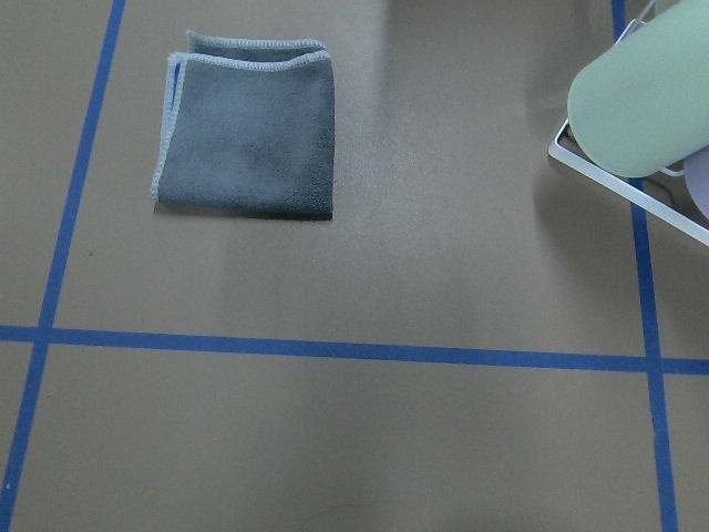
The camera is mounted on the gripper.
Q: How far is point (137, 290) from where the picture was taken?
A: It's roughly 34.4 cm from the lens.
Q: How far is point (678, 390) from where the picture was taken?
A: Roughly 32.7 cm.
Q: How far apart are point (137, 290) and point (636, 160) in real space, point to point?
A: My estimate is 32.1 cm.
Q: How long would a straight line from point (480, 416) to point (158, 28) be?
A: About 37.1 cm, straight-line.
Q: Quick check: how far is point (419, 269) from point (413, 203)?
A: My estimate is 4.8 cm.
